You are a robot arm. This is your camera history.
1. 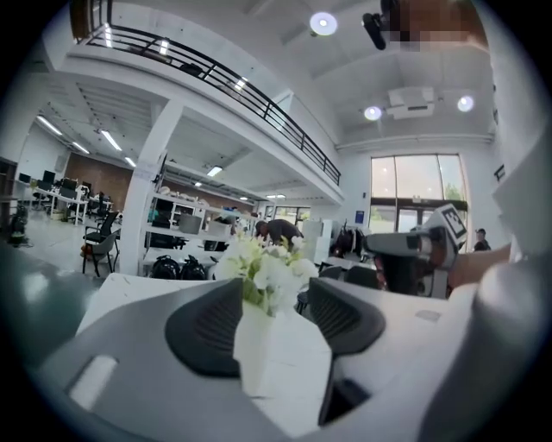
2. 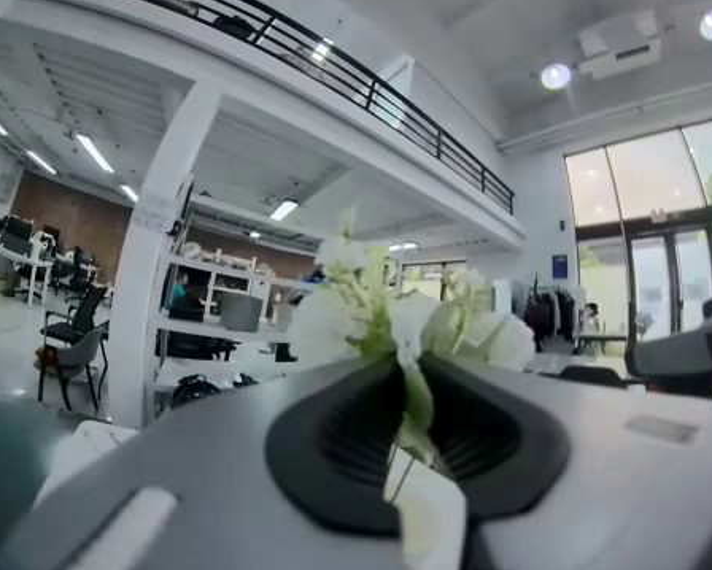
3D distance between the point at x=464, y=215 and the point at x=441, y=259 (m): 2.8
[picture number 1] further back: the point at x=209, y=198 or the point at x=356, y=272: point at x=209, y=198
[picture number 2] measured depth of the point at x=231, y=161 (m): 2.8
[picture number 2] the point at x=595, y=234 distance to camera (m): 3.0
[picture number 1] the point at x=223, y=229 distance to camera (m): 1.9
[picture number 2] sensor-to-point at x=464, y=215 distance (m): 2.9
